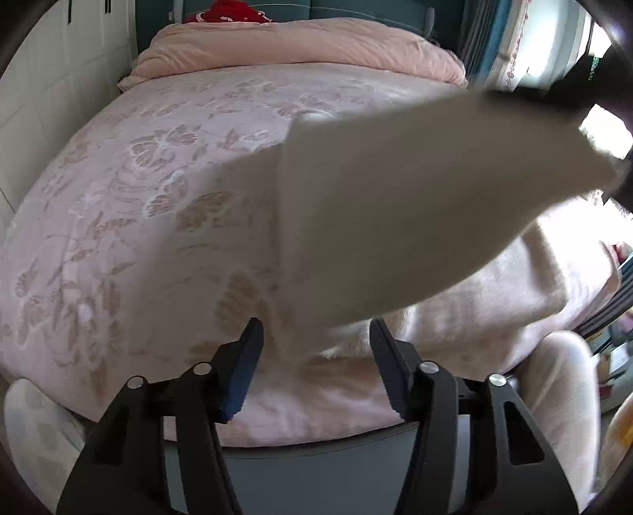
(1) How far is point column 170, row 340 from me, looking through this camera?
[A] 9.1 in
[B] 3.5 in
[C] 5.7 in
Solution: C
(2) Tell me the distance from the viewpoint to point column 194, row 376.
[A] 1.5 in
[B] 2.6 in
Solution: B
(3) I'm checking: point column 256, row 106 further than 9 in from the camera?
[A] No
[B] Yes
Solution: B
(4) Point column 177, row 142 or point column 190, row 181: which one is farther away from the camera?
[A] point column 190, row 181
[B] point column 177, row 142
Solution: B
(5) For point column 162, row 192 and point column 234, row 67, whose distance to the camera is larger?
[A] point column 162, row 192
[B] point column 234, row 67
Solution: B
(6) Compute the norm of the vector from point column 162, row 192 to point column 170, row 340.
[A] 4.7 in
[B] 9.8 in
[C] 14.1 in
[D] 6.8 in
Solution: D
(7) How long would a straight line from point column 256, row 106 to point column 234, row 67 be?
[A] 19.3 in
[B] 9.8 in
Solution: A
